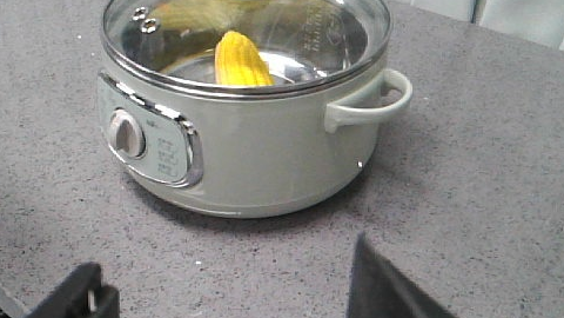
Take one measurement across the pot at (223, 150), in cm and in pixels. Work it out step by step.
Real span ~ 24.3 cm
Edge pixels: (107, 140), (390, 22)
Span in pixels = sqrt((390 - 107)**2 + (140 - 22)**2) = 307 px
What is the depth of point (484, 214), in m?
0.486
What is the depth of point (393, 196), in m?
0.505
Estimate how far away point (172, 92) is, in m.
0.404
